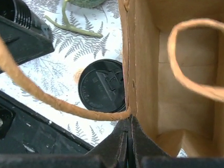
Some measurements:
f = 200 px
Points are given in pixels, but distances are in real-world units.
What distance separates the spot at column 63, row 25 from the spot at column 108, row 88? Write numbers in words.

Twenty-one centimetres.

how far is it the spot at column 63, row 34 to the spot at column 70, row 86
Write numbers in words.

Eleven centimetres.

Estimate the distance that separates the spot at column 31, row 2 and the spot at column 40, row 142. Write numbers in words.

Thirty-one centimetres.

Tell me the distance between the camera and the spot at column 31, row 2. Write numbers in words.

Forty-seven centimetres.

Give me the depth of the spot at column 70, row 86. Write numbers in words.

Forty-three centimetres.

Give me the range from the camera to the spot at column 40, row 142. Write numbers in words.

Forty-five centimetres.

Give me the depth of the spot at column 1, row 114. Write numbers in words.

Forty-seven centimetres.

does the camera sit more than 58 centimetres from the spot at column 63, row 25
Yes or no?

No.

